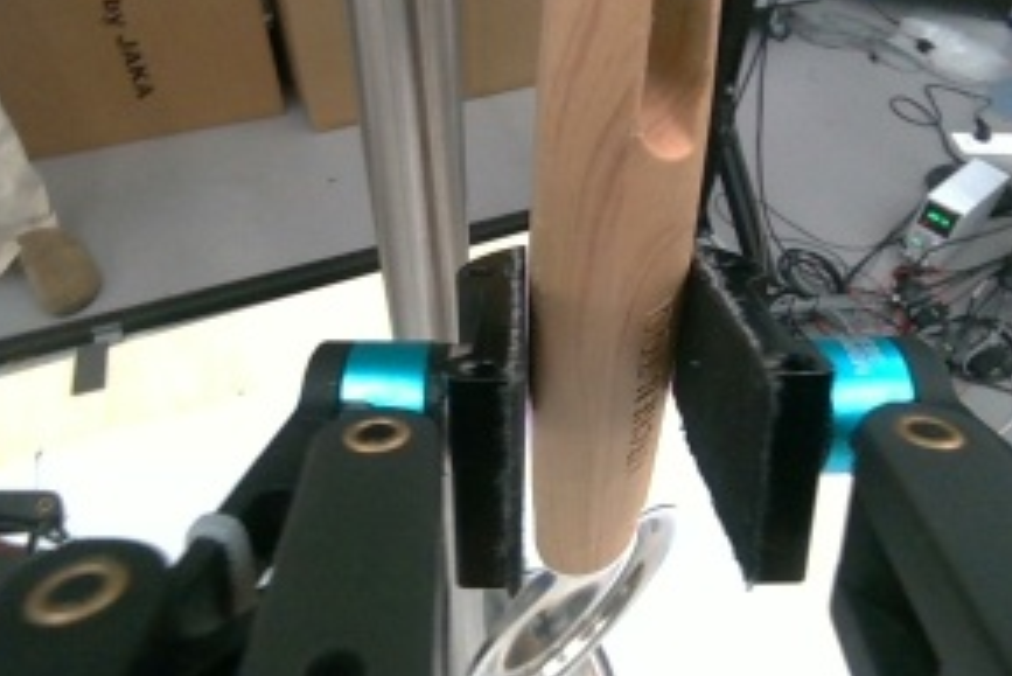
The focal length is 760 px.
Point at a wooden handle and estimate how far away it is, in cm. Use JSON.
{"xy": [625, 29], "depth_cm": 8.0}
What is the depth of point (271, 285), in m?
1.44
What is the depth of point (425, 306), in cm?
14.2
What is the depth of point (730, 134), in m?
1.35
